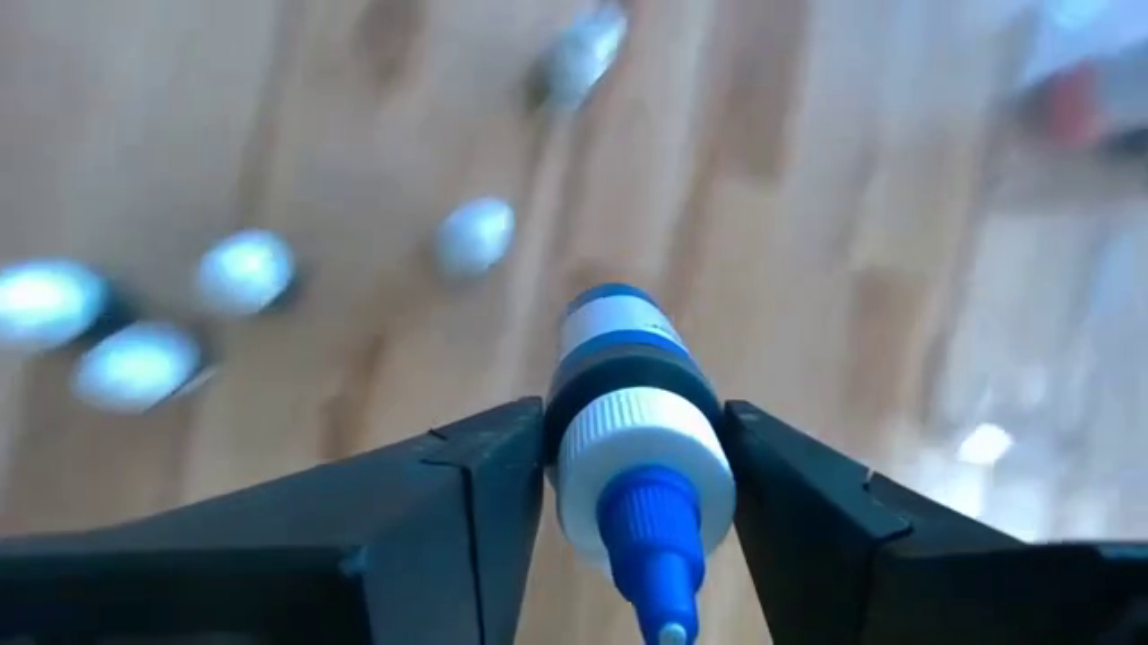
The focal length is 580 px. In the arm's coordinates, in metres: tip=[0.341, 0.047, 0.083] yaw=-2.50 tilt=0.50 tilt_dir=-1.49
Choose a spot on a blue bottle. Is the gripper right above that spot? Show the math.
Blue bottle: pixel (619, 386)
Going straight down, the gripper lands at: (642, 422)
Offset right in the image ≈ -0.010 m
Offset up in the image ≈ 0.007 m
Image right, in the arm's axes = (cos(yaw), sin(yaw)) = (cos(-2.50), sin(-2.50)) = (-0.801, -0.598)
Image up, in the arm's axes = (-sin(yaw), cos(yaw)) = (0.598, -0.801)
Move = offset right × image right + offset up × image up = -0.010 × (-0.801, -0.598) + 0.007 × (0.598, -0.801) = (0.012, 0.000) m
New position = tip + move = (0.341, 0.047) + (0.012, 0.000) = (0.353, 0.047) m
Length of the move = √(0.012² + 0.000²) = 0.012 m
Lined up (within 0.02 m)? 0.012 < 0.02, so yes
